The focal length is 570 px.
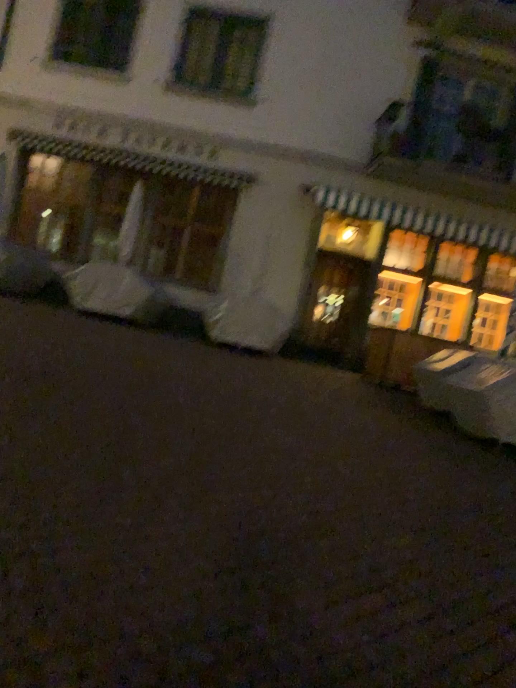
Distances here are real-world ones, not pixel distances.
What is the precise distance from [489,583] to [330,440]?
1836 mm

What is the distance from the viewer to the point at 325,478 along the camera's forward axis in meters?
3.76

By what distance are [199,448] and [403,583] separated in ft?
5.23

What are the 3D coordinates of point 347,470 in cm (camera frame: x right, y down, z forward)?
(62, 92, 395)

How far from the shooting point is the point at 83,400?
390 cm

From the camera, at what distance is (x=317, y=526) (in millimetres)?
3129

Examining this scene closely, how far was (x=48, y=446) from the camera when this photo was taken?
10.4 ft

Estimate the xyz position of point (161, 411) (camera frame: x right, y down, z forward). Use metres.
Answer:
(-0.70, 0.54, 4.17)

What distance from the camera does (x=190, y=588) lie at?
7.41 ft

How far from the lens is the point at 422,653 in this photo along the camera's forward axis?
2.20m

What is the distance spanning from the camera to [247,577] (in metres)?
2.43

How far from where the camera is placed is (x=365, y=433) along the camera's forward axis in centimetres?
491

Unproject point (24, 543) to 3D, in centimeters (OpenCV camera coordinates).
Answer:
(-92, 82, 226)

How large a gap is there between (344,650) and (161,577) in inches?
29.5

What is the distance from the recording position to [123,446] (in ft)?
11.3

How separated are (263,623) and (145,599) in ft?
1.47

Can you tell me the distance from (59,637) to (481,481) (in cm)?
342
